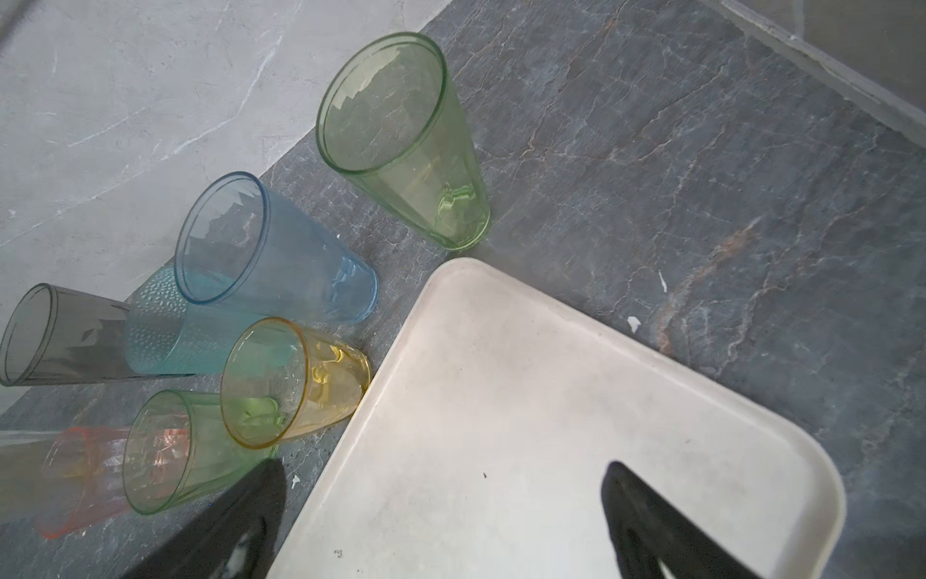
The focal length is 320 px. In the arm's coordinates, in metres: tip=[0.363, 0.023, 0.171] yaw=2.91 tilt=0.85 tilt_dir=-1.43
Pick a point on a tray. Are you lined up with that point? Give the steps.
Tray: pixel (512, 394)
Where the gripper would land if lowered vertically: (532, 433)
Gap right in the image ≈ -0.013 m
Gap up in the image ≈ 0.025 m
Image right, in the arm's axes = (cos(yaw), sin(yaw)) = (cos(2.91), sin(2.91)) = (-0.973, 0.230)
Image up, in the arm's axes = (-sin(yaw), cos(yaw)) = (-0.230, -0.973)
Move = gap right * image right + gap up * image up = -0.013 * (-0.973, 0.230) + 0.025 * (-0.230, -0.973) = (0.007, -0.027) m
Goal = tip + move = (0.363, 0.023) + (0.007, -0.027) = (0.370, -0.004) m
Length of the move = sqrt(0.007^2 + (-0.027)^2) = 0.028 m
Lined up (within 0.02 m)? 0.028 >= 0.02, so no
